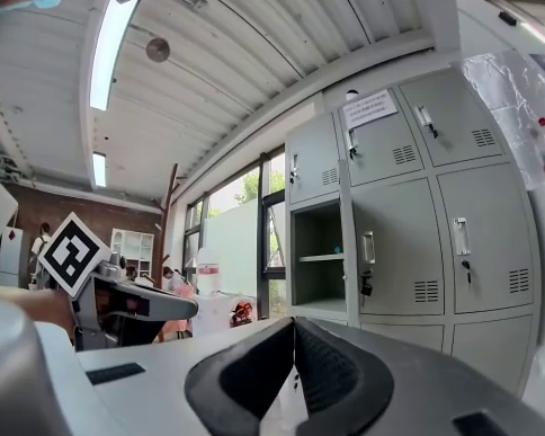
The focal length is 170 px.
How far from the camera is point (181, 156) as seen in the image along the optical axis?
2707mm

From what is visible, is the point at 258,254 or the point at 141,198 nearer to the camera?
the point at 258,254

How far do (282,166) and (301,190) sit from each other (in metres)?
1.434

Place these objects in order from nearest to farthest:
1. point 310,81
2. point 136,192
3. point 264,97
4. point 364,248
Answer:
point 364,248, point 310,81, point 264,97, point 136,192

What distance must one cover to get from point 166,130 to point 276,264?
2338mm

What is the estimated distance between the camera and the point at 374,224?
49.8cm

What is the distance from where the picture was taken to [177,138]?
7.472ft

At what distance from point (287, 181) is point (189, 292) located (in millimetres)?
2098

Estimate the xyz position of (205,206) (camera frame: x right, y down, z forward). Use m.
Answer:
(-1.341, -0.235, 3.339)

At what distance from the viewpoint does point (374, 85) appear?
107.4 cm

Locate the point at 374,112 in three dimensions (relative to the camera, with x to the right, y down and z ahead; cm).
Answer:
(40.4, -44.8, 57.0)

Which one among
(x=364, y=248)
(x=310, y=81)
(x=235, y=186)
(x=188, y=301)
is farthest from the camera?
(x=235, y=186)

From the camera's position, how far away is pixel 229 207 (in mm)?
2761

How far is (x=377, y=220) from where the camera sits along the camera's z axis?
0.494 meters

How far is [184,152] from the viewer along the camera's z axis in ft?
8.604

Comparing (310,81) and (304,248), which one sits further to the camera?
(310,81)

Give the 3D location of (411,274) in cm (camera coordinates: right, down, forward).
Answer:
(40.5, 16.0, 38.2)

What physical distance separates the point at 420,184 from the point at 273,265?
5.421 ft

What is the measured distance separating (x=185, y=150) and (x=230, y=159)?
87.5 cm

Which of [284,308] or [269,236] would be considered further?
[269,236]

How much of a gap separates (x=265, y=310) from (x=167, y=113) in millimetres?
2633

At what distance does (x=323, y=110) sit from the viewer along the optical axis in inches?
53.16

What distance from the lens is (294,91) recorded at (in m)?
1.510
